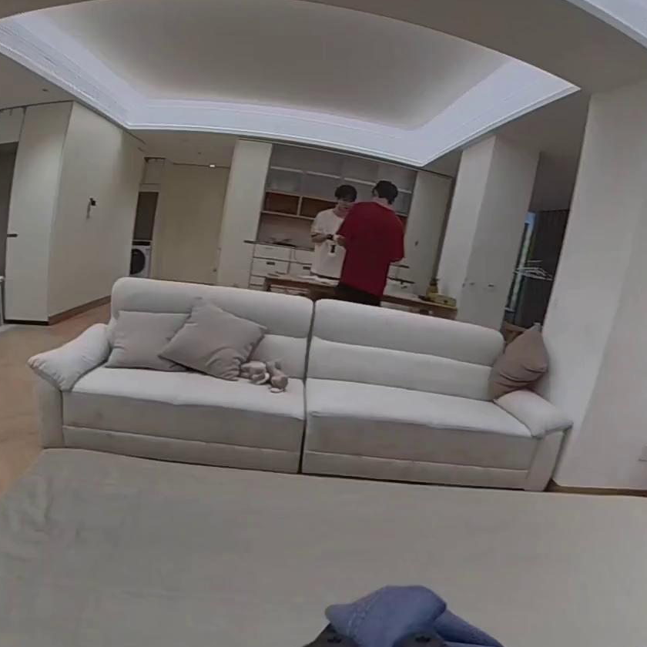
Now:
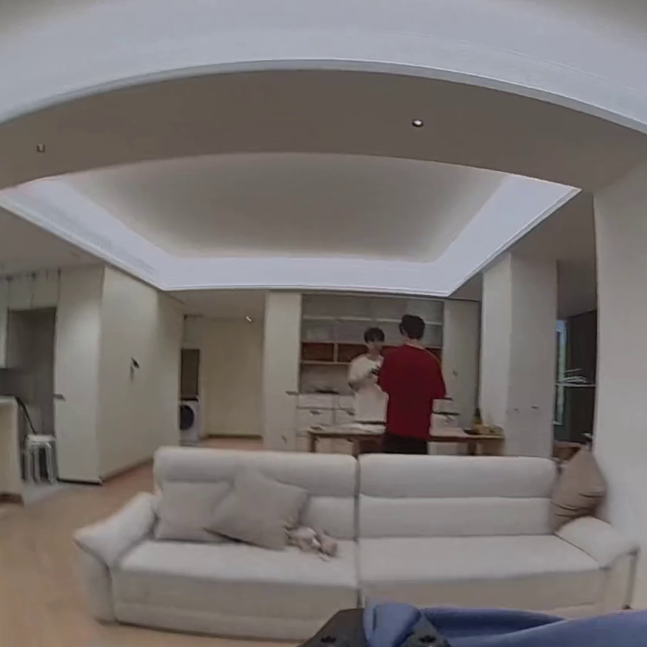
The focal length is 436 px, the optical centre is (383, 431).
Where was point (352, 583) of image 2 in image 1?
[299, 415]
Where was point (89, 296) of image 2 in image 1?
[53, 132]
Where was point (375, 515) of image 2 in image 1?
[325, 357]
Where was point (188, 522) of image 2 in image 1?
[142, 349]
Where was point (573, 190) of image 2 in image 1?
[571, 87]
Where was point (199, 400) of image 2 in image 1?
[152, 245]
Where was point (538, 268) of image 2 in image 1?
[519, 156]
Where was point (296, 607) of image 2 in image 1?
[244, 433]
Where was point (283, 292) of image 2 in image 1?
[253, 140]
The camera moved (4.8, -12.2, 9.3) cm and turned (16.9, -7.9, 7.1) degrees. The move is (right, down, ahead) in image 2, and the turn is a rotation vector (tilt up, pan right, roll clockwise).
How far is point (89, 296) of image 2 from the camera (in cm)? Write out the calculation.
In image 1: (53, 132)
Lens distortion: too large to triangulate
Depth by eye ≈ 373.9 cm
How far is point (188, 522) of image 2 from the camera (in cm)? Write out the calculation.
In image 1: (142, 349)
Lens distortion: too large to triangulate
Depth by eye ≈ 198.8 cm
